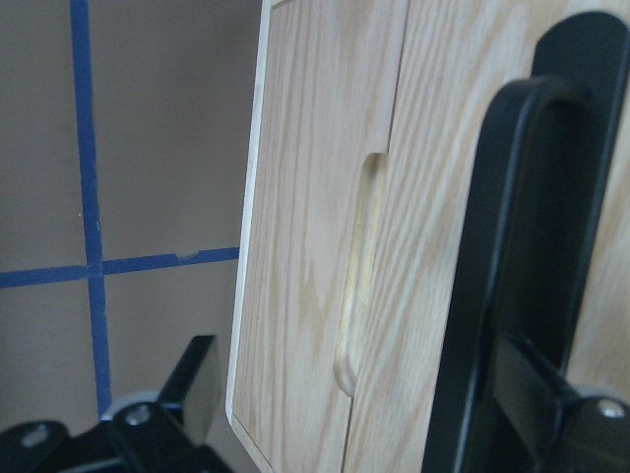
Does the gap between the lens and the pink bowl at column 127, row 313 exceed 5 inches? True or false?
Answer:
not in view
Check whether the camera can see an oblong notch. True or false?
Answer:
true
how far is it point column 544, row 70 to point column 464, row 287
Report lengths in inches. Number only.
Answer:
3.0
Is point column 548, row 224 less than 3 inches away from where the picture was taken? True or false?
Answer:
false
